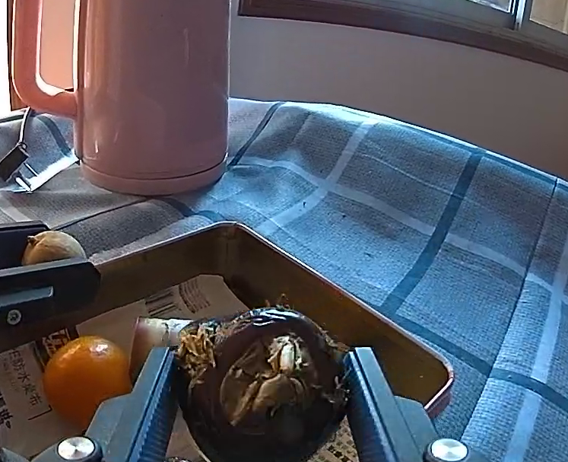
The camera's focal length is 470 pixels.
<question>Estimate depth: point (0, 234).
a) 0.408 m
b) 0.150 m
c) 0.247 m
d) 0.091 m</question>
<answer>b) 0.150 m</answer>
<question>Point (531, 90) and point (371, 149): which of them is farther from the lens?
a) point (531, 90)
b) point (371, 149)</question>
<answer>a) point (531, 90)</answer>
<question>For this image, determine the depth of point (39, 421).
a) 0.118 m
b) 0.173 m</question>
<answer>b) 0.173 m</answer>
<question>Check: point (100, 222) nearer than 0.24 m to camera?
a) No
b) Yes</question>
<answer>a) No</answer>
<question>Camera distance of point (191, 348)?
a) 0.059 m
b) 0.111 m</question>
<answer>b) 0.111 m</answer>
